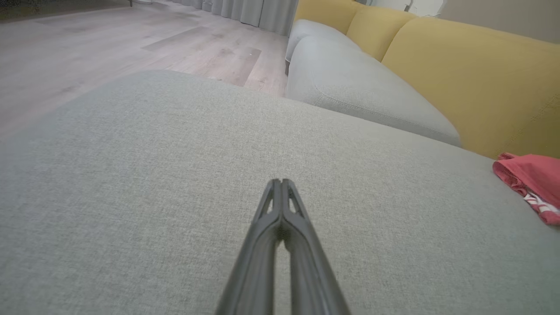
What's the camera depth reading for the surface at column 430, row 86? -> 97.6 cm
Is the surface at column 306, row 20 in front of the surface at column 194, row 85, as seen from the camera? Yes or no? -> no
Report the depth value at the surface at column 381, row 139. -> 36.8 cm
